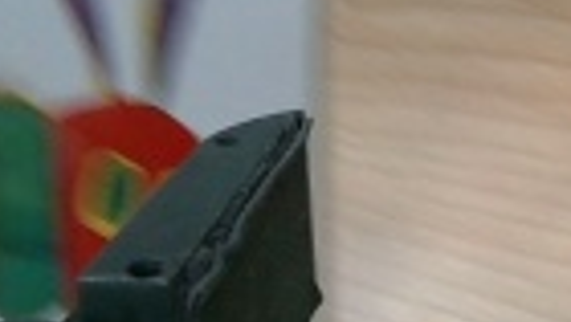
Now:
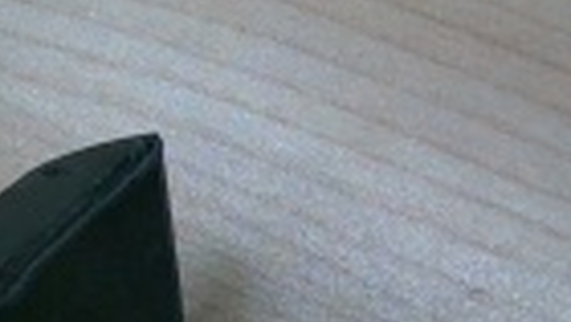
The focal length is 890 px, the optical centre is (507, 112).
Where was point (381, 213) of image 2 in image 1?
out of view
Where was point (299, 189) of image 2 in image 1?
out of view
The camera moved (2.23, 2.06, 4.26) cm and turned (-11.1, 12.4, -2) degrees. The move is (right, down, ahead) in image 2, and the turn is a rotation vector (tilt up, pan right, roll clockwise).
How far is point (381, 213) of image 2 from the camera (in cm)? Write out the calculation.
Match in image 1: out of view, so can't triangulate
Depth by eye ≈ 10.3 cm
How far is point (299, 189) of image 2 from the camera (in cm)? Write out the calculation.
Match in image 1: out of view, so can't triangulate
Depth by eye ≈ 10.4 cm
